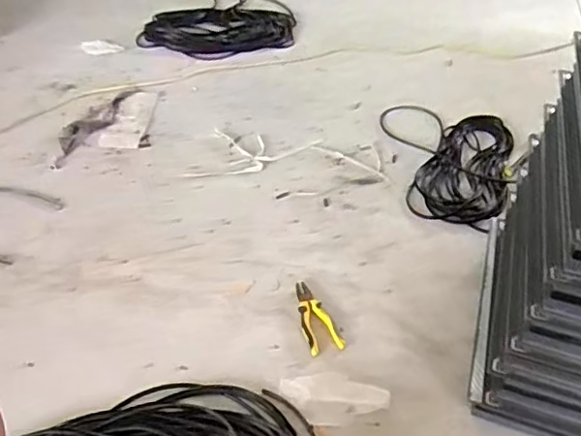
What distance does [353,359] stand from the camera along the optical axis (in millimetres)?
1140

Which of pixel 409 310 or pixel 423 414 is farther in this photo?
pixel 409 310

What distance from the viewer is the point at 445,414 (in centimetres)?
106.8

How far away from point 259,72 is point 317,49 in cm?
28.0

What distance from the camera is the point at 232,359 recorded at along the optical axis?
44.52 inches

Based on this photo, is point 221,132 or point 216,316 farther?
point 221,132

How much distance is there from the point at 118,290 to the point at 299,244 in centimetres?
43.5

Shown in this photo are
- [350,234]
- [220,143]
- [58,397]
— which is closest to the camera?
[58,397]

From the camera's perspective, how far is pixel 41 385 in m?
1.067

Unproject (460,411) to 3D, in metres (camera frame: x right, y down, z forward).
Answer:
(0.319, 0.363, 1.067)

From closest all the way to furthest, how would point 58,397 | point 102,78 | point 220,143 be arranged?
1. point 58,397
2. point 220,143
3. point 102,78

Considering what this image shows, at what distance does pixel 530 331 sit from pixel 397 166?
0.847m

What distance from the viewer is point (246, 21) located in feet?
7.074

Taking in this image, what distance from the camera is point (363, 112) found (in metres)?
1.863

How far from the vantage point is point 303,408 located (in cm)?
105.8

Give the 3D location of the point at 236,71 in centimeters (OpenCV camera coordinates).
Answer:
(-18.0, -49.1, 190.0)

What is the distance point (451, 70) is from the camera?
7.107 feet

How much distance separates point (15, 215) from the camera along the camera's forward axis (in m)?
1.348

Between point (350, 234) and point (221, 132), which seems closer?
point (350, 234)

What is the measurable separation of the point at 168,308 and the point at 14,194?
0.530 meters

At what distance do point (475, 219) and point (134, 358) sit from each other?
913 mm

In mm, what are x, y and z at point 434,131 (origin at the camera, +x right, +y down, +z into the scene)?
(440, -265, 1739)

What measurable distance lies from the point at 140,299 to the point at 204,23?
1187 millimetres
